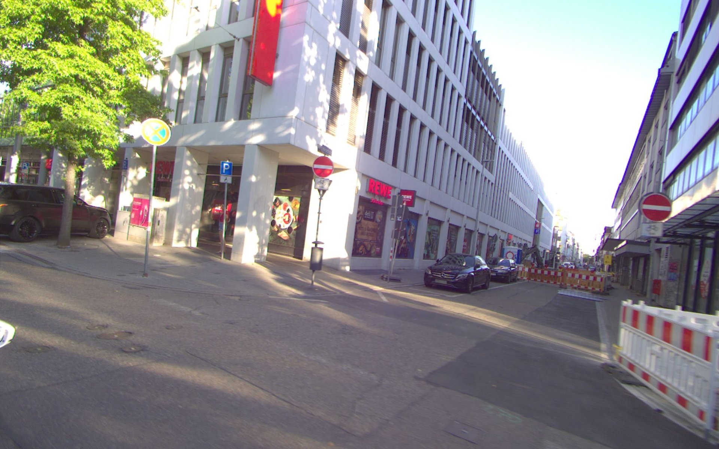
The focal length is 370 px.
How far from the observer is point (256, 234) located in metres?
12.5

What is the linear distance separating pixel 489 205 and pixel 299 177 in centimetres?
2068

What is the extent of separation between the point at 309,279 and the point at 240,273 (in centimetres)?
206

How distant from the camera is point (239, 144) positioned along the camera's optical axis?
41.1ft

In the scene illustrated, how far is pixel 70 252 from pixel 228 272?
190 inches

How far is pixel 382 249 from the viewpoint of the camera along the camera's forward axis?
1770 centimetres

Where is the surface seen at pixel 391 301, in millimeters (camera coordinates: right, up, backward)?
(792, -1693, -9768)

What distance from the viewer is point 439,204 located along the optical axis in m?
22.6

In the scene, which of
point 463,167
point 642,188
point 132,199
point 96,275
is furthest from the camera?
point 642,188

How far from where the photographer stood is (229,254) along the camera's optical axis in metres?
13.9

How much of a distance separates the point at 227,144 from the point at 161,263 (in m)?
4.63

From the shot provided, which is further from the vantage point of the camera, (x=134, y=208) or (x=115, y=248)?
(x=134, y=208)

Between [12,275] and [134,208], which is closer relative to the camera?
[12,275]

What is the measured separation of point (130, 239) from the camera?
14.6 metres

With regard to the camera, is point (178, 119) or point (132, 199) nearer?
point (178, 119)

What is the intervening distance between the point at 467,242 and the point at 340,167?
60.0ft

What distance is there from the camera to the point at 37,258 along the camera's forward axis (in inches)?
363

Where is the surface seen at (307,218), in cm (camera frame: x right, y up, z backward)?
(-227, 66, -1557)

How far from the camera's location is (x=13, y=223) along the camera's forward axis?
1083 cm

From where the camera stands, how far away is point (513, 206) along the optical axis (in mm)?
43145

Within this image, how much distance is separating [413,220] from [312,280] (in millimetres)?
10415

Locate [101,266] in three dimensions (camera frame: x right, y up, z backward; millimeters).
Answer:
(-6441, -760, -9175)

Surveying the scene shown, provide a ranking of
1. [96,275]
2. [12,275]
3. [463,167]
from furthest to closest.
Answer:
[463,167], [96,275], [12,275]
